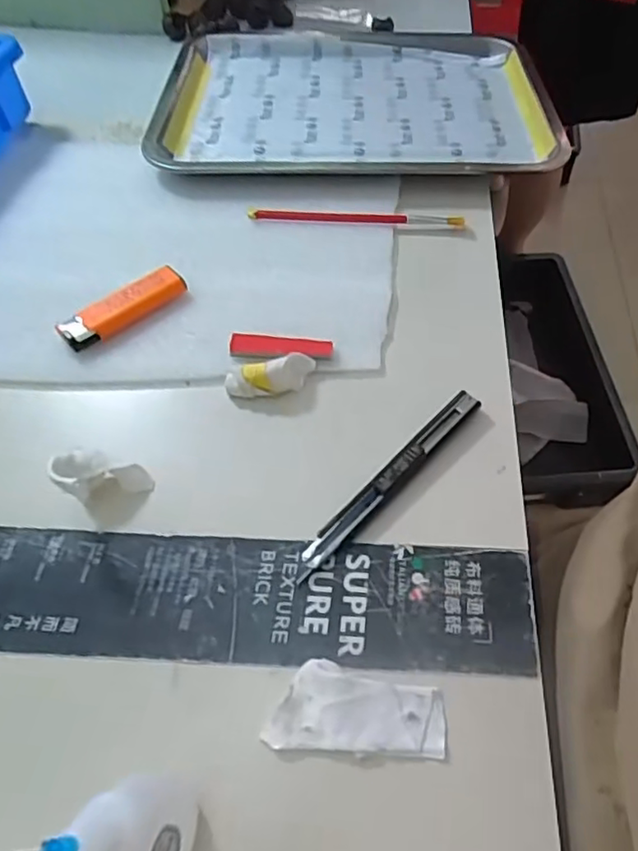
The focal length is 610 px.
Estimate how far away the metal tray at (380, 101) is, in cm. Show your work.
Opposite edges: (145, 132), (566, 132)
Physical size across the line of sight ≈ 39.2 cm
Apparent size = 566 − 145 = 421 px
Depth = focal length × physical size / apparent size = 610 × 39.2 / 421 = 56.8 cm
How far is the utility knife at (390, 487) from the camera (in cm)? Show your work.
Opposite edges: (473, 397), (296, 577)
Physical size across the line of sight ≈ 13.9 cm
Apparent size = √((473 − 296)² + (577 − 397)²) = 252 px
Depth = focal length × physical size / apparent size = 610 × 13.9 / 252 = 33.6 cm
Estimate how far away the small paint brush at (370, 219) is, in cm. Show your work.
Opposite edges: (247, 214), (466, 223)
Physical size across the line of sight ≈ 16.8 cm
Apparent size = √((466 − 247)² + (223 − 214)²) = 219 px
Depth = focal length × physical size / apparent size = 610 × 16.8 / 219 = 46.8 cm
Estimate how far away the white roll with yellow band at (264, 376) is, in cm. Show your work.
Opposite edges: (225, 388), (315, 368)
Physical size across the line of sight ≈ 5.6 cm
Apparent size = √((315 − 225)² + (388 − 368)²) = 92 px
Depth = focal length × physical size / apparent size = 610 × 5.6 / 92 = 37.1 cm
